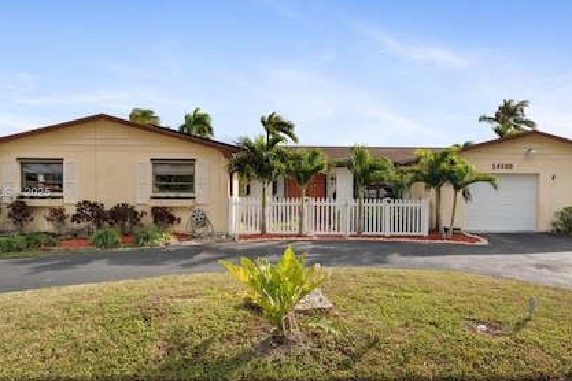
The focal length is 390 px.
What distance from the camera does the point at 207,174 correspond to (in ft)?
41.8

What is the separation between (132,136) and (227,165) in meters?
3.16

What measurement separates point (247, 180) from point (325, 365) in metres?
9.32

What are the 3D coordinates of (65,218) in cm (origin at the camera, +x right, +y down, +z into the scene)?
(-677, 88, 1247)

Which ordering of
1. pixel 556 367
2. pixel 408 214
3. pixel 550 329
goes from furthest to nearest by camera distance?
pixel 408 214, pixel 550 329, pixel 556 367

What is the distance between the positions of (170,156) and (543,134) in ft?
42.7

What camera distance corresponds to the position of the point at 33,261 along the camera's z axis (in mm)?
8765

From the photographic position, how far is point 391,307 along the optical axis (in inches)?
190

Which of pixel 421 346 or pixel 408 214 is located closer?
pixel 421 346

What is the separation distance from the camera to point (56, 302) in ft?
17.3

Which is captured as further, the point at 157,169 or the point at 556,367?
the point at 157,169

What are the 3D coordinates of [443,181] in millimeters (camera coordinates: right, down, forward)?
(4936, -272, 11703)

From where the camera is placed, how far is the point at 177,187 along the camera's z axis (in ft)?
42.3

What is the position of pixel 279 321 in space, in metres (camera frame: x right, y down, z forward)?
(-0.06, 1.32, 3.90)

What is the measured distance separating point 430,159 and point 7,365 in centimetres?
1107

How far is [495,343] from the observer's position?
12.7 ft

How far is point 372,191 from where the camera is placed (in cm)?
1861

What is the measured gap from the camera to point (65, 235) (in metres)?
12.5

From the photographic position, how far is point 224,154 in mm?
12685

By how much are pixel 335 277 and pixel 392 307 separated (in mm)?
1623

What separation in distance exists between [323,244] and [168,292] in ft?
19.1

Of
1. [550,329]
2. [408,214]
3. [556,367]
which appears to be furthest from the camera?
[408,214]

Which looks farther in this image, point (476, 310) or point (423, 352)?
point (476, 310)
